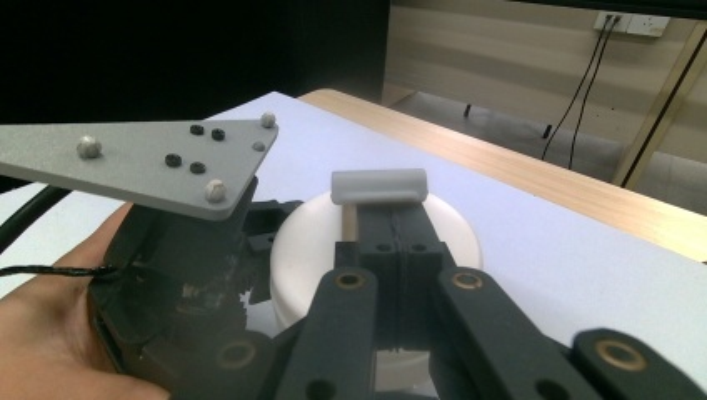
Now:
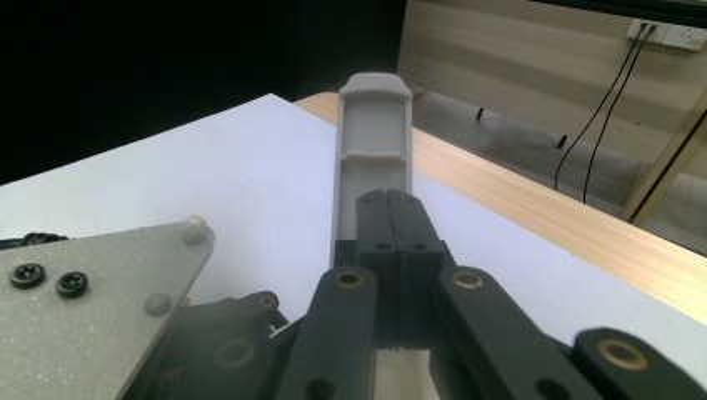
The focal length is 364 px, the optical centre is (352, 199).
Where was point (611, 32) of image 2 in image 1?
[580, 25]
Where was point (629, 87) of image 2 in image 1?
[600, 75]
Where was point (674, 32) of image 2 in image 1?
[636, 21]
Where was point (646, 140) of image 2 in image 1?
[621, 123]
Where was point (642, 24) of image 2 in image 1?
[607, 15]
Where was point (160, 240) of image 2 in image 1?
[252, 124]
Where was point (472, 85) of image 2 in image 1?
[457, 83]
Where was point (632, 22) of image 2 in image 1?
[598, 14]
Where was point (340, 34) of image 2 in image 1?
[330, 40]
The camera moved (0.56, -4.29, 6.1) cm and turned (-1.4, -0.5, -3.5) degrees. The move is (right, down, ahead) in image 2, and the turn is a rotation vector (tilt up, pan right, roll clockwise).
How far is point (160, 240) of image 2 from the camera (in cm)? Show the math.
In image 1: (252, 124)
Lens distortion: small
Corrected for the turn = (252, 124) rotated by (1.4, 0.5, 3.5) degrees = (260, 109)
Disparity in y = 109 - 240 = -131 px
Pixels from centre = 109 - 199 = -90 px
Depth = (focal length · move down - pixels from centre · move ahead) / disparity = (364 · (-4.29) - (-90) · 6.1) / (-131) = (-1561.56 - (-549)) / (-131) = -1012.56 / (-131) = 7.7 cm
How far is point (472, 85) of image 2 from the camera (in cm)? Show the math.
In image 1: (457, 83)
Lens distortion: small
Corrected for the turn = (457, 83) rotated by (1.4, 0.5, 3.5) degrees = (469, 80)
Disparity in y = 80 - 85 = -5 px, too small to triangulate
Depth ≈ 139.7 cm
